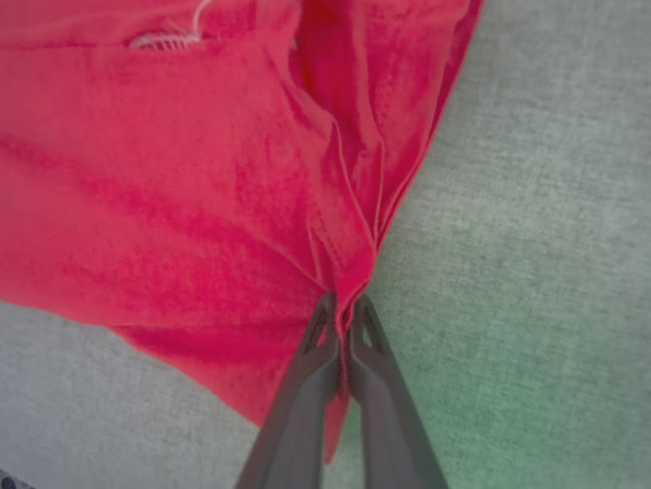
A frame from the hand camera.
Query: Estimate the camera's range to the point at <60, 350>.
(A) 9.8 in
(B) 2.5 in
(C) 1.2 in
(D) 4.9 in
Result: D
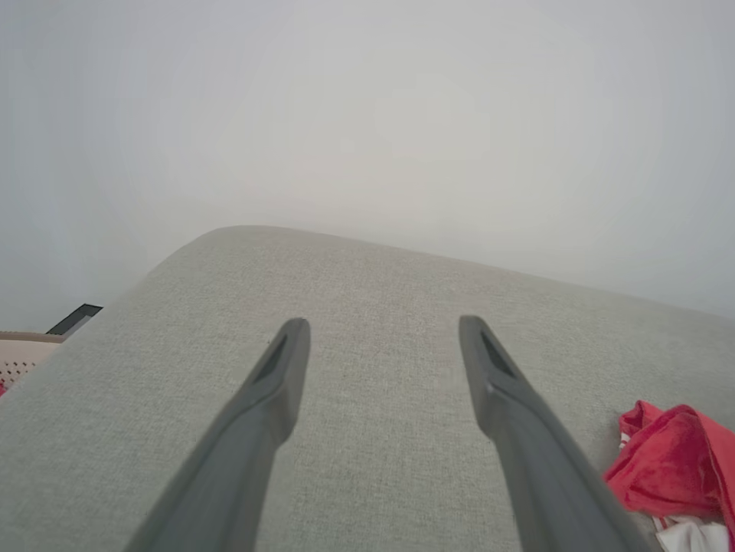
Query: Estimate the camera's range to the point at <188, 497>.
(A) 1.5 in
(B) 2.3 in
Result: B
